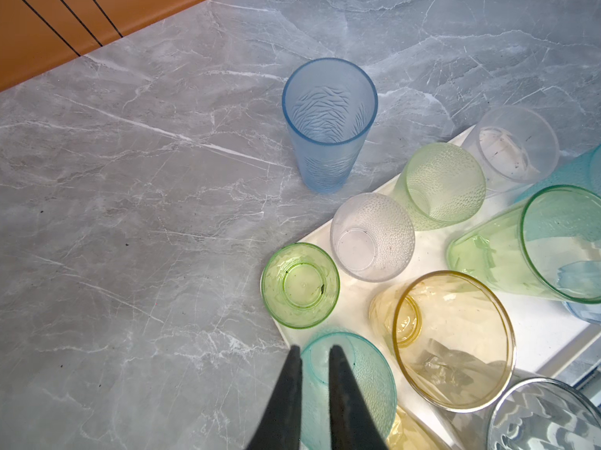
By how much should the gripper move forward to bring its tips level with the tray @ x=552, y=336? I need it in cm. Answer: ~14.8 cm
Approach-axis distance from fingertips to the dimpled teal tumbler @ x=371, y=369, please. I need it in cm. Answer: ~6.4 cm
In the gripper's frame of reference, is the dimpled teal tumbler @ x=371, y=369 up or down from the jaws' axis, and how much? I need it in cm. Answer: Down: 9.9 cm
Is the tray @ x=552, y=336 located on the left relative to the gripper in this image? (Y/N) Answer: N
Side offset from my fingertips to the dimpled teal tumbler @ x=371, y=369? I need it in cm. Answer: Right: 4.2 cm
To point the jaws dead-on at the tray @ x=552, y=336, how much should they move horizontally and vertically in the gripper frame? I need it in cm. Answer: Right: 27.9 cm, down: 17.1 cm
